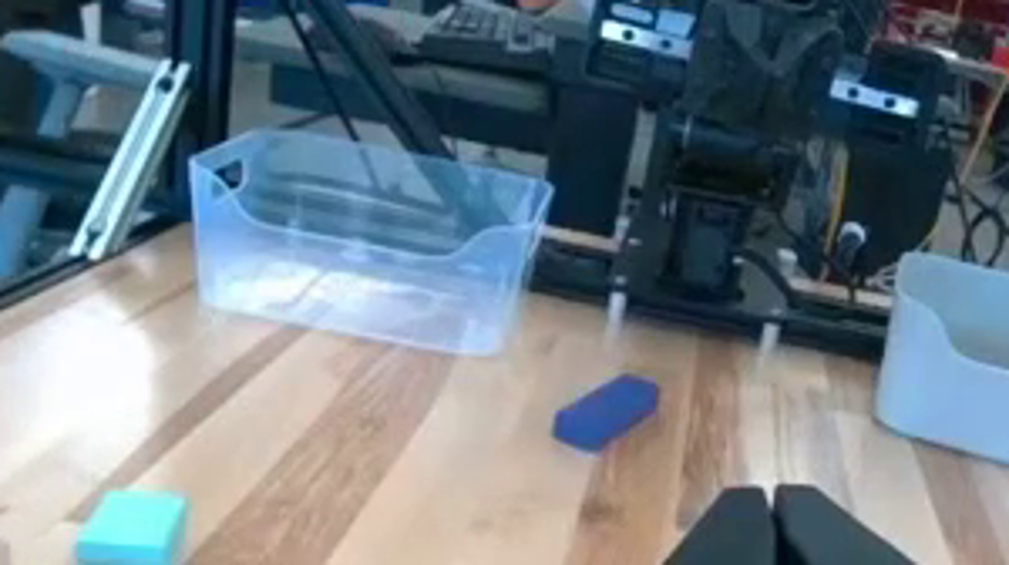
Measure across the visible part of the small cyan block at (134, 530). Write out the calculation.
True size ≈ 3.4 cm
Edge pixels: (84, 526), (184, 534)
Size in the image = √((184 − 84)² + (534 − 526)²) = 100 px
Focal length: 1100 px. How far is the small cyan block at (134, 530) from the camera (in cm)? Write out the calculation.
Depth = focal length × true size ÷ size in the image = 1100 × 3.4 ÷ 100 = 37.4 cm
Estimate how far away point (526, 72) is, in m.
1.22
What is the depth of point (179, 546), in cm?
39.9
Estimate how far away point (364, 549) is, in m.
0.43
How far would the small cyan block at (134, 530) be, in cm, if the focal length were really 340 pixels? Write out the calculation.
Depth = focal length × true size ÷ size in the image = 340 × 3.4 ÷ 100 = 11.6 cm
